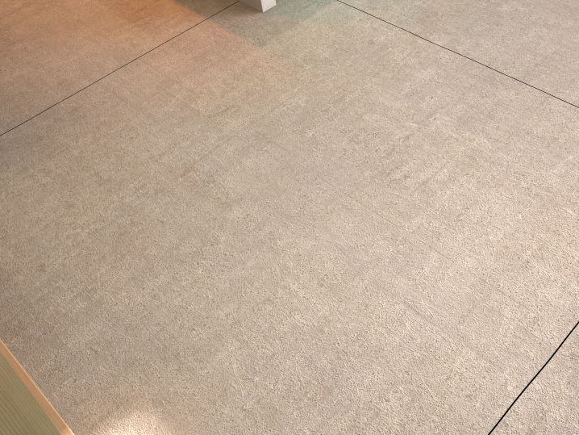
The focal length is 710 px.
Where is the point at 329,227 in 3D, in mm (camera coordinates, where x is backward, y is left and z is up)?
(-2213, -124, -31)

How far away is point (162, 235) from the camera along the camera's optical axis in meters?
2.29

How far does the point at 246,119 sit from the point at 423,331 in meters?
1.08

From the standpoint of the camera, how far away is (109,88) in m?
2.84

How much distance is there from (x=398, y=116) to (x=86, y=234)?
112 centimetres

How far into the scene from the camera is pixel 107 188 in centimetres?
246

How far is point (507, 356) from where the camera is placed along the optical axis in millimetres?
1849

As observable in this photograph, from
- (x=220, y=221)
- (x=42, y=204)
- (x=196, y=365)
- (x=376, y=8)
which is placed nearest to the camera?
(x=196, y=365)

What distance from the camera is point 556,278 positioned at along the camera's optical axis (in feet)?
6.49

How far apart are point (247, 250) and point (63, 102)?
1125 millimetres

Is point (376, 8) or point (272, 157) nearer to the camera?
point (272, 157)

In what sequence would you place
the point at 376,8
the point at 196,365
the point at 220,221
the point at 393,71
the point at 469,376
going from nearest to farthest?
the point at 469,376
the point at 196,365
the point at 220,221
the point at 393,71
the point at 376,8

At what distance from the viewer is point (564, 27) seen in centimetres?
275

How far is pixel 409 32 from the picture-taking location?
2.85m

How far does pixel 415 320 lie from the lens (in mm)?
1955

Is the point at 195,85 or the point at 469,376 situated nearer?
the point at 469,376

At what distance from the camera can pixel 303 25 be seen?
298 cm

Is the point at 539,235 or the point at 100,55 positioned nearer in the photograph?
the point at 539,235

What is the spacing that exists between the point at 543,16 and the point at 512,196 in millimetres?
1037

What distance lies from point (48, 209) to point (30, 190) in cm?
13

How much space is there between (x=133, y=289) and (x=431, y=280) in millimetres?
867

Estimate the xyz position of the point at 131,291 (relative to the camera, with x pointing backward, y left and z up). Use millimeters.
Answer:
(-2154, 460, -212)

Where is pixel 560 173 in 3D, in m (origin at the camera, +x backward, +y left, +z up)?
(-2.23, -0.87, 0.14)
